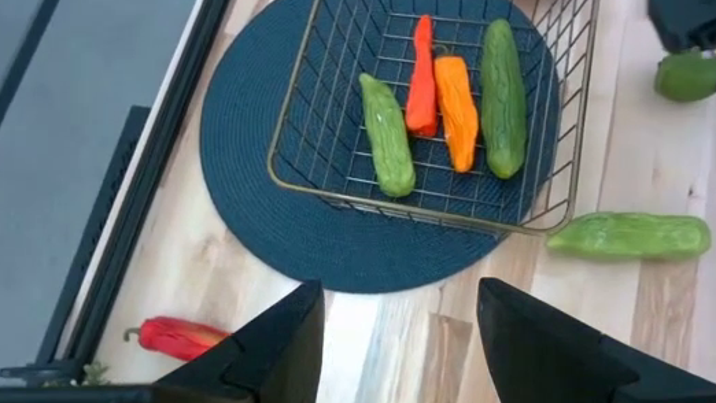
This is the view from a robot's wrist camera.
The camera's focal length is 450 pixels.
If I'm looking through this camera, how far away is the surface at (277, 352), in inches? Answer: That's 2.7 inches.
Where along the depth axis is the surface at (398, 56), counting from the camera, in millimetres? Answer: About 495 millimetres.
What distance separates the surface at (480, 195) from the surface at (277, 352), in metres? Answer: Close to 0.389 metres.
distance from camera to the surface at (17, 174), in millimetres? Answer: Somewhere near 1569 millimetres.
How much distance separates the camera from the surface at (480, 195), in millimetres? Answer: Approximately 433 millimetres.
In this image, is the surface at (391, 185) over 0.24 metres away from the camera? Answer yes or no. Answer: Yes.
